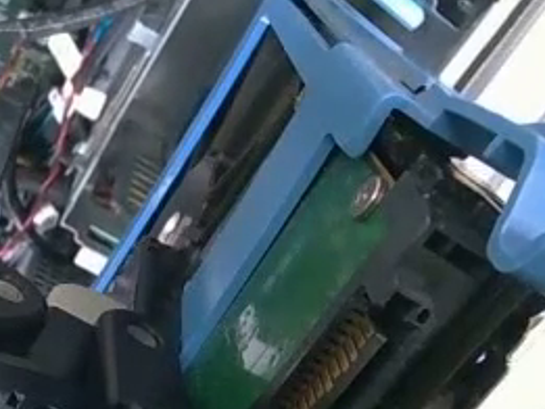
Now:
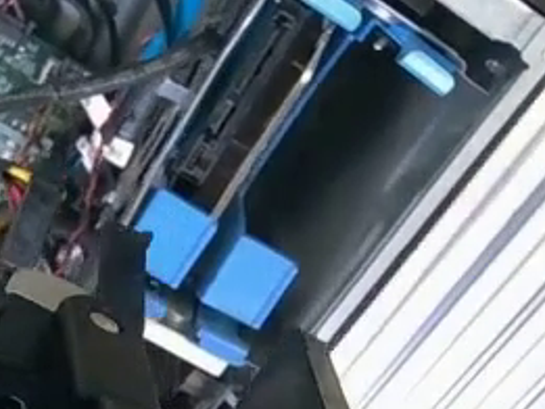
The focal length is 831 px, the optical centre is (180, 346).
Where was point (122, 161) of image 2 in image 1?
[93, 113]
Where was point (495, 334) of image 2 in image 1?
hidden
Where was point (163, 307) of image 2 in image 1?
hidden
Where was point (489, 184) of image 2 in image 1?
hidden
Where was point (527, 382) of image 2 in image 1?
hidden
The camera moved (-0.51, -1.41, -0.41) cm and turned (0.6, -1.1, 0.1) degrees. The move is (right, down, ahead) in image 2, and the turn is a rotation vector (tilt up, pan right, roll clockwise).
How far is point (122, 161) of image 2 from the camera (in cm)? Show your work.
Same point in image 1: (93, 113)
Lens distortion: small
Corrected for the turn = (93, 113) rotated by (-0.6, 1.1, -0.1) degrees = (109, 123)
Shift in y = 123 - 161 = -38 px
Pixels from centre = 123 - 346 = -223 px
Depth = (focal length · move down - pixels from centre · move ahead) / shift = (831 · (-1.41) - (-223) · (-0.41)) / (-38) = (-1171.71 - 91.43) / (-38) = -1263.14 / (-38) = 33.2 cm
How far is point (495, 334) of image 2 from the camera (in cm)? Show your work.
Same point in image 1: hidden, so can't triangulate
Estimated depth ≈ 43.4 cm
